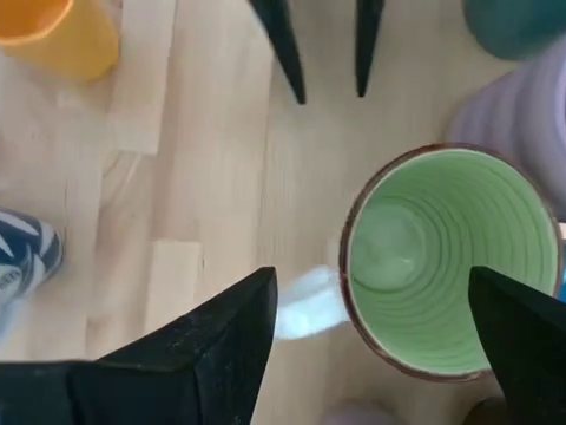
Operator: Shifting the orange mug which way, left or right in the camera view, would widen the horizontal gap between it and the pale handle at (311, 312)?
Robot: Left
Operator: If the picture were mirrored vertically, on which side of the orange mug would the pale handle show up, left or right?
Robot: Right
